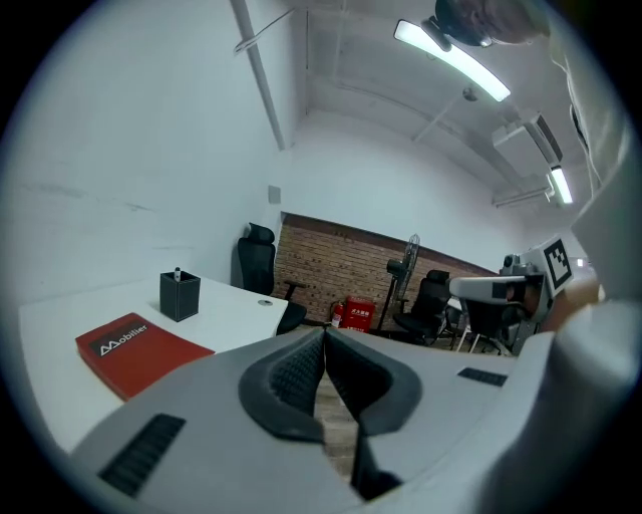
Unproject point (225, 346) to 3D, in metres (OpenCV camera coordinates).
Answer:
(-0.232, 0.222, 0.297)

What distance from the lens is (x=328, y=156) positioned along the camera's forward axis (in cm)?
177.4

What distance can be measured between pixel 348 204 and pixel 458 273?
7.669 feet

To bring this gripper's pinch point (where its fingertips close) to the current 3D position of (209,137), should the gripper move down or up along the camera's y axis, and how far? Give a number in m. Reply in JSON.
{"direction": "up", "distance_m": 0.661}

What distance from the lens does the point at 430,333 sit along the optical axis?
5.329ft

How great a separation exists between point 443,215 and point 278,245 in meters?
2.519

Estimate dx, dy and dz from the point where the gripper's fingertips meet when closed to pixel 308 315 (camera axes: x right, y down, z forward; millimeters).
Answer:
(-183, 776, 1868)

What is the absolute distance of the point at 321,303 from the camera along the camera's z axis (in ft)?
6.514

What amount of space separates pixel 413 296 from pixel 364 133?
2569 millimetres

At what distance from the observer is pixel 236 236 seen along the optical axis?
1.153 meters

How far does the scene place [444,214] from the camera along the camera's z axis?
1.949 m

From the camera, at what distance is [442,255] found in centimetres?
208.3

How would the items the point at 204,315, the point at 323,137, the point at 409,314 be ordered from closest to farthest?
the point at 204,315 → the point at 323,137 → the point at 409,314

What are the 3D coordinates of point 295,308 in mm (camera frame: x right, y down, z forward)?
(-249, 518, 1401)

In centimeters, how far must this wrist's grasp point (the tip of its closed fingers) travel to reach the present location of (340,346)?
2.5

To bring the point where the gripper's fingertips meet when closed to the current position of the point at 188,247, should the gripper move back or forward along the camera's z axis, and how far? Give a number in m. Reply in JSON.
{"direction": "forward", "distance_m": 0.537}

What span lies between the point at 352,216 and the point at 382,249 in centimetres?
64.9

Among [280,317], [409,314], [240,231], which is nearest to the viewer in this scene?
[280,317]

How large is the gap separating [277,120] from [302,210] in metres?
0.988

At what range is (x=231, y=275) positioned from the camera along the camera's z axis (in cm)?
118.6

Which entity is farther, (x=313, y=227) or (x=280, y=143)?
(x=313, y=227)

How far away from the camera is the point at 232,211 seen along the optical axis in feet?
3.320

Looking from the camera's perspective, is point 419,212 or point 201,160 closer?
point 201,160

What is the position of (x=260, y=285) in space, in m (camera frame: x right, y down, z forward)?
(-0.573, 0.288, 1.351)

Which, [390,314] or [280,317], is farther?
[390,314]

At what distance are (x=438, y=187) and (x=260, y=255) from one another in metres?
2.727

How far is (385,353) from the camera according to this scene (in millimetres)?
64
